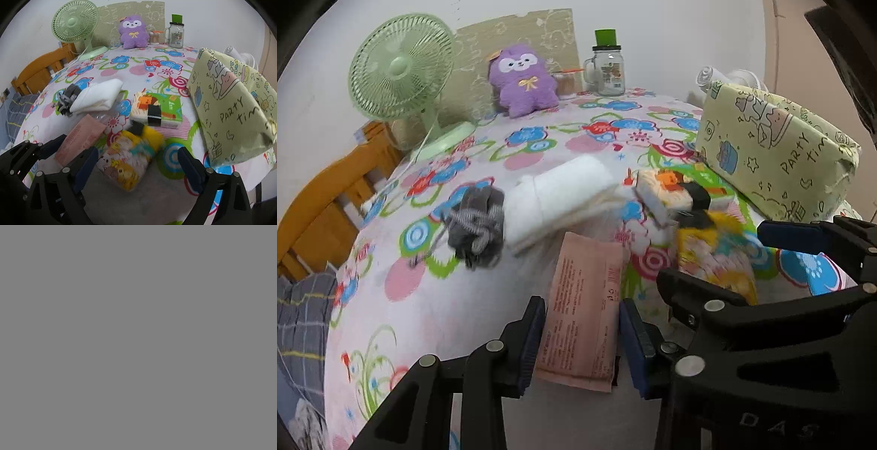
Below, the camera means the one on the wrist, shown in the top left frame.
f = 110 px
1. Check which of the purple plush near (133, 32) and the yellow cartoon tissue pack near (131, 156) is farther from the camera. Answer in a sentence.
The farther one is the purple plush.
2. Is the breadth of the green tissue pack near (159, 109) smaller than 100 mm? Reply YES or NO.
YES
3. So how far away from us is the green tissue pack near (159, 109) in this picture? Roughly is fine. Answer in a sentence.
That's 143 mm.
